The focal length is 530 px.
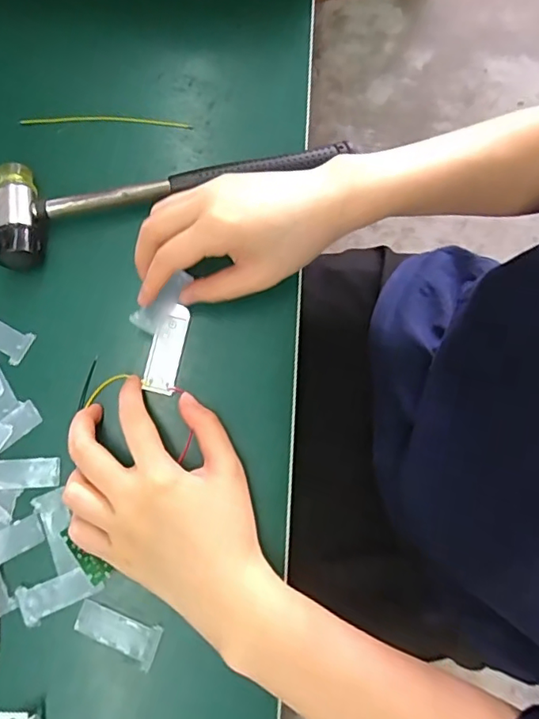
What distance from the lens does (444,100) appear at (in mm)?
1236

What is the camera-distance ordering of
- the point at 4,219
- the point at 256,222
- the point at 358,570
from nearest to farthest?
the point at 256,222, the point at 4,219, the point at 358,570

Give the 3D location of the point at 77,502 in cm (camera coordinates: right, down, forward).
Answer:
(-10.4, 7.5, 29.4)

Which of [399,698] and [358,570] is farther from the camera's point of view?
[358,570]

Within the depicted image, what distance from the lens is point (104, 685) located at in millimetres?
325

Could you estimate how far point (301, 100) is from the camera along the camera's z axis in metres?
0.393

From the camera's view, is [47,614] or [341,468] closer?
[47,614]

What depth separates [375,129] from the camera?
1214 millimetres

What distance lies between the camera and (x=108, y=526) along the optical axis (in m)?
0.301

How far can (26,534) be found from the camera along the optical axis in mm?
324

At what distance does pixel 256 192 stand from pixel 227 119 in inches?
4.34

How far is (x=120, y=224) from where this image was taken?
1.146 ft

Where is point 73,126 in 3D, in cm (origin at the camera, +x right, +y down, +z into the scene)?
(-14.6, -17.4, 36.0)

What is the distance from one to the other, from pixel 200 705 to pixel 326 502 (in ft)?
0.672

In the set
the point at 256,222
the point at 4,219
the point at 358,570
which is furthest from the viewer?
the point at 358,570

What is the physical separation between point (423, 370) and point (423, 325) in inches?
1.61

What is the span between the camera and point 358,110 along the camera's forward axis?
1212 mm

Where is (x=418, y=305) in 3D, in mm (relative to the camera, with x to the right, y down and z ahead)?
(129, -53, 500)

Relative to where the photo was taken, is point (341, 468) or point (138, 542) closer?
point (138, 542)

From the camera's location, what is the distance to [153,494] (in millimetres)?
296

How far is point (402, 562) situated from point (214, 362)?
0.236 meters

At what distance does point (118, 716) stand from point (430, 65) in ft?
4.493

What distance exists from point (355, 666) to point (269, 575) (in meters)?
0.056
